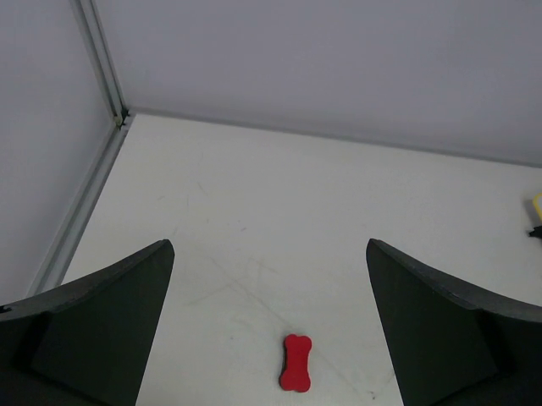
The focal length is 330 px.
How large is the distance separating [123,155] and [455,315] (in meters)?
0.653

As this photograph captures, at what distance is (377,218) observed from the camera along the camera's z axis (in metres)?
0.617

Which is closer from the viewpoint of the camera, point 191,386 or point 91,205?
point 191,386

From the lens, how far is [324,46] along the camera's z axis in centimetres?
58.5

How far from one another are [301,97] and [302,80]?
0.038 m

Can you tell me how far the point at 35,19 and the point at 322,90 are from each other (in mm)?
472

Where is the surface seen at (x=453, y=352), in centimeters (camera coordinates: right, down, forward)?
(4.4, 3.5, 7.9)

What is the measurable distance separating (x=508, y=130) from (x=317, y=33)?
47.2 cm

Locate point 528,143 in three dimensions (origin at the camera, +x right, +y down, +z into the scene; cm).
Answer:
(57.0, -14.5, 73.1)

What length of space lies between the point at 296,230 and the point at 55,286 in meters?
0.383

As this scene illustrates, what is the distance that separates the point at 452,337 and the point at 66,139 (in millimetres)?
638

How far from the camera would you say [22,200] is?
0.470 metres

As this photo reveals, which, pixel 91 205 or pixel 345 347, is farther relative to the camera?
pixel 91 205

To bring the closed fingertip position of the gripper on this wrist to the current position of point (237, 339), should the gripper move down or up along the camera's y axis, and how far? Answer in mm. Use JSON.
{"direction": "down", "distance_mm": 169}

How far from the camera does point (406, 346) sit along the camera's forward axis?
0.349 feet

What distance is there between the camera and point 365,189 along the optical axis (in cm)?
65.3

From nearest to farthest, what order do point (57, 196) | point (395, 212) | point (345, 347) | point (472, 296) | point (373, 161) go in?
1. point (472, 296)
2. point (345, 347)
3. point (57, 196)
4. point (395, 212)
5. point (373, 161)

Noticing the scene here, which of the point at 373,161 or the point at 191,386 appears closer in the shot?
the point at 191,386

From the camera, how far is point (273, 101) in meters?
0.684

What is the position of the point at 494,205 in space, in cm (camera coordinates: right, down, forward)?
(45.4, -0.7, 67.3)

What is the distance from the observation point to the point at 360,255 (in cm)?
56.8

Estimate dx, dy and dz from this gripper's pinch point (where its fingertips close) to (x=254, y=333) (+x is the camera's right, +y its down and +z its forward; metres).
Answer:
(-0.025, 0.163, 0.327)

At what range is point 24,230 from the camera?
47.7 centimetres

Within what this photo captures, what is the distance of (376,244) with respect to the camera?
0.139m

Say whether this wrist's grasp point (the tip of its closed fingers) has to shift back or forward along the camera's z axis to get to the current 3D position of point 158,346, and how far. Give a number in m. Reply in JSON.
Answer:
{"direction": "forward", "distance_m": 0.302}

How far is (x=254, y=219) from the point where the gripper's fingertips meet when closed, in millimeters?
435

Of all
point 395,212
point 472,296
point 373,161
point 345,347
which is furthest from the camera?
point 373,161
